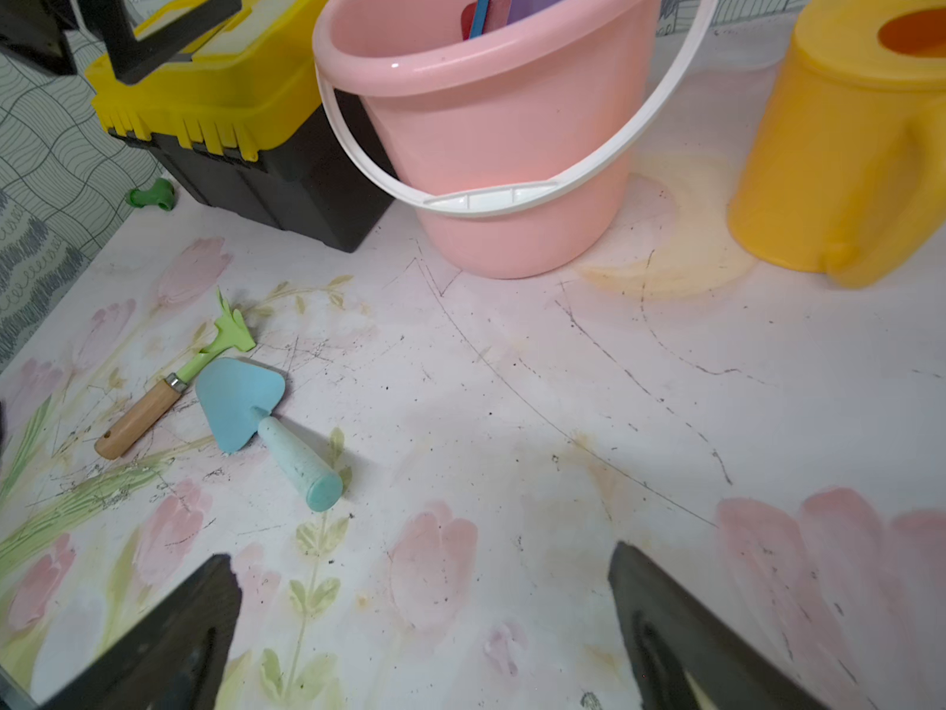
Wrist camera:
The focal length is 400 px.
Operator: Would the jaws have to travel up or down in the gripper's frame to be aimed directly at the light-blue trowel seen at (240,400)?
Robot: Down.
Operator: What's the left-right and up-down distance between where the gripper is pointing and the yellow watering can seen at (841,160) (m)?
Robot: Right by 0.217 metres / up by 0.077 metres.
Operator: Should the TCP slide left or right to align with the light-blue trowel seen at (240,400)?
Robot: Left.
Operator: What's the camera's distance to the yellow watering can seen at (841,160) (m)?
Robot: 0.206 metres.
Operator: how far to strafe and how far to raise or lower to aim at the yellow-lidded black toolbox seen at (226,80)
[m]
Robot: Left by 0.143 metres / up by 0.120 metres.
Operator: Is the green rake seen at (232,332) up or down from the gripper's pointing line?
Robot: Down.
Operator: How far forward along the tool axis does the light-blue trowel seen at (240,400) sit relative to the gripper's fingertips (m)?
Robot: 0.233 metres.
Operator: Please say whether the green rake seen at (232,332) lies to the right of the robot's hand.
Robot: No.
